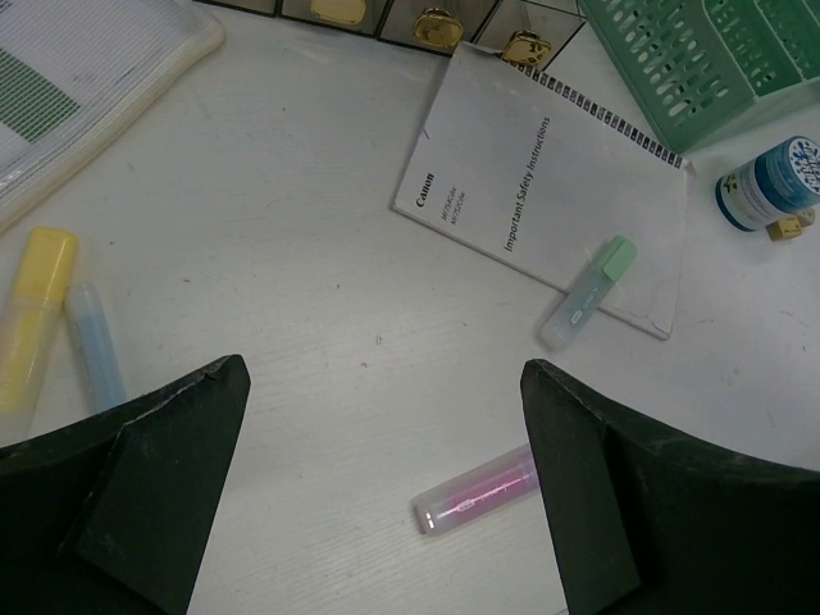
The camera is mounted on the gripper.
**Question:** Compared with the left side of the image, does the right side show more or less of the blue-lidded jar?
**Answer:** more

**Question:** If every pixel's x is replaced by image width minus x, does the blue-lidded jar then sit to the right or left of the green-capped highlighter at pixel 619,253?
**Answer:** left

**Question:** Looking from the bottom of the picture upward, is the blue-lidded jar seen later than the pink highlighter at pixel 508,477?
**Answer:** yes

